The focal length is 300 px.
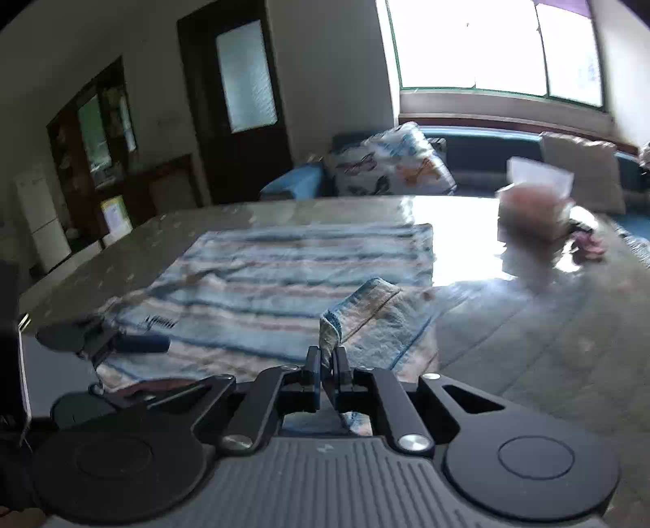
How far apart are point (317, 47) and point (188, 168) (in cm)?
149.1

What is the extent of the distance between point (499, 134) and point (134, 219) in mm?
3487

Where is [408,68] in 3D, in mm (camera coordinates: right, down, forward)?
(718, -1820, 2029)

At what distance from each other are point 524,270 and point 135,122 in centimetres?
325.6

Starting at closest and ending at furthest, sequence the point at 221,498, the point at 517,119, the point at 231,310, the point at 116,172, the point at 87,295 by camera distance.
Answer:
the point at 221,498 → the point at 231,310 → the point at 87,295 → the point at 517,119 → the point at 116,172

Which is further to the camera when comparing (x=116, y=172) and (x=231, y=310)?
(x=116, y=172)

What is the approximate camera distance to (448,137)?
1.549 m

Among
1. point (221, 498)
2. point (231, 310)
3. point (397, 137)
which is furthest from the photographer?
point (397, 137)

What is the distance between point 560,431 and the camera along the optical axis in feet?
0.155

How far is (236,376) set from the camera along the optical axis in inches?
9.51

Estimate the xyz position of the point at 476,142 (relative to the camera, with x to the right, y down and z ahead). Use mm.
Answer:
(908, -834, 1497)

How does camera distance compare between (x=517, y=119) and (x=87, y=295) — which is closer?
(x=87, y=295)

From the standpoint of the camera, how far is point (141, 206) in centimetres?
270.7

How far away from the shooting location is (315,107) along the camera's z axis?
5.967ft

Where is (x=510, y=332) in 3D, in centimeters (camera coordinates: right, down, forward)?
(17.2, 4.7, 23.7)

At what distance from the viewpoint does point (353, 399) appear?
9.2 cm

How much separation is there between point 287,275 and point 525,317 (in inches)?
11.37

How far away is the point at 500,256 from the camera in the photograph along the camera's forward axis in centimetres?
35.0

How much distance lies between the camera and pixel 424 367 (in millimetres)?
224

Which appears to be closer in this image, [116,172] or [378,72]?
[378,72]

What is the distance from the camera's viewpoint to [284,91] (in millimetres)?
1816

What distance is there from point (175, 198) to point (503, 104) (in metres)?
3.045

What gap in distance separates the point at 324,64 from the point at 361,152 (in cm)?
77.7
